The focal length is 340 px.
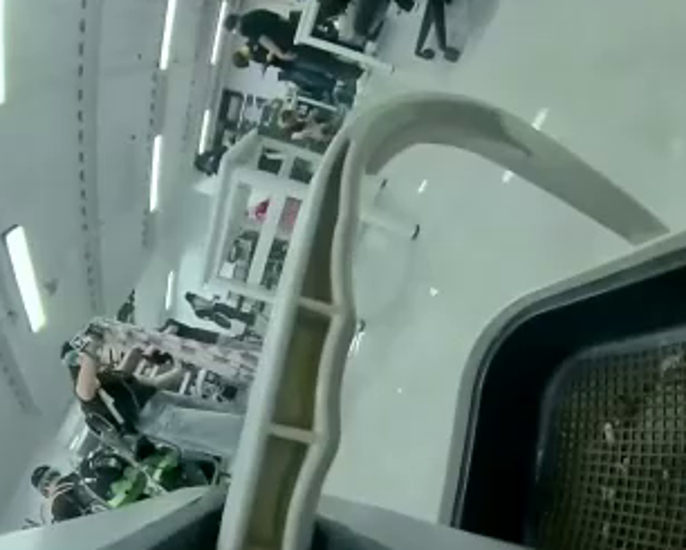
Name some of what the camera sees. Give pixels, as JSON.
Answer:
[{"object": "handle", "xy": [306, 319]}]

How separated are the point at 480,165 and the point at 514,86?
10.01 inches

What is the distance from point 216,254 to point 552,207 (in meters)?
1.145

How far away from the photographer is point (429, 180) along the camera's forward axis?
139.5 centimetres

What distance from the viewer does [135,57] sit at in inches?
145.14

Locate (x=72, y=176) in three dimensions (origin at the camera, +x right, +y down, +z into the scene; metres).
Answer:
(-3.061, -1.306, 3.120)

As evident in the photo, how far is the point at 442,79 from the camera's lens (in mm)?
1536

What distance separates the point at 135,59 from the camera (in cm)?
370.0

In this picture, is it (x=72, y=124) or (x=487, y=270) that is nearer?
(x=487, y=270)

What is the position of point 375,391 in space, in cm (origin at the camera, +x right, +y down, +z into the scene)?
(13.0, 42.0, 120.5)

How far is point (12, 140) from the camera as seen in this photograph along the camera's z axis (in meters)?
2.032

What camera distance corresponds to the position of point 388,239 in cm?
164.3

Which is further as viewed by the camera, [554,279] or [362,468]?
[362,468]

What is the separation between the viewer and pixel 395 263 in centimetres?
147.3

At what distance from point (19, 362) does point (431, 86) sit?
13.849ft

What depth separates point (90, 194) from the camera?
135.68 inches

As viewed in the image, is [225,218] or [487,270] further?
[225,218]

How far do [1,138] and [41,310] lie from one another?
67.10 inches
